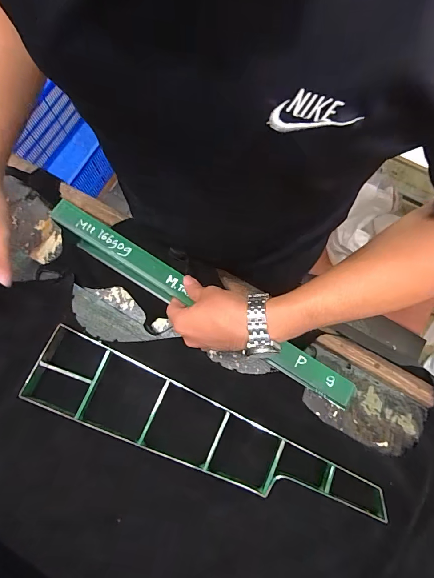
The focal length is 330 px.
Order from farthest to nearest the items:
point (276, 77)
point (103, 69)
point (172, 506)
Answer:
point (172, 506), point (103, 69), point (276, 77)

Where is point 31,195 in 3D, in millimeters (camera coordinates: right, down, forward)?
(-323, -162, 573)

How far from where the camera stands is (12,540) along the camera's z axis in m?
0.388

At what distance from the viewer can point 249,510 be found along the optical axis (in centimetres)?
42.0

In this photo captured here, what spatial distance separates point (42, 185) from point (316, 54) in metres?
0.607

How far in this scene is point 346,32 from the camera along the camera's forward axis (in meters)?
0.147

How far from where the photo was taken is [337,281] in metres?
0.318

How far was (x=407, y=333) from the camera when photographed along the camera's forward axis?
56.93 inches

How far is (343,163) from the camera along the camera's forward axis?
0.223 metres

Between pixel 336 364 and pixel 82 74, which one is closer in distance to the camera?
pixel 82 74

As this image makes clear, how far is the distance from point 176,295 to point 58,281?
19.9 centimetres

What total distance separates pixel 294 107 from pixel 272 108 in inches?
0.46

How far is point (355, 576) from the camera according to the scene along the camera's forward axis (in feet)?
1.303

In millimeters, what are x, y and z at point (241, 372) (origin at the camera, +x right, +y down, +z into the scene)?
(37, 127, 497)

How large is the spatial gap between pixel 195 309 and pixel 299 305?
0.113 m

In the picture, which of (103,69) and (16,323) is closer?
(103,69)

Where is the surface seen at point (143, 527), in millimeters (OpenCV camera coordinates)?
(-94, 306, 416)

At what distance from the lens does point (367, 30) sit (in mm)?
145

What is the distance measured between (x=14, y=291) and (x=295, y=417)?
0.454 metres

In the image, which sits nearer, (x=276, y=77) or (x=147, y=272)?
(x=276, y=77)

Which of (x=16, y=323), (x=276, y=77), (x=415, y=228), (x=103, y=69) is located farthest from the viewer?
(x=16, y=323)

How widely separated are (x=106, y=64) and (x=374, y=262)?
268mm

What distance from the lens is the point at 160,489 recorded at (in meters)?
0.438
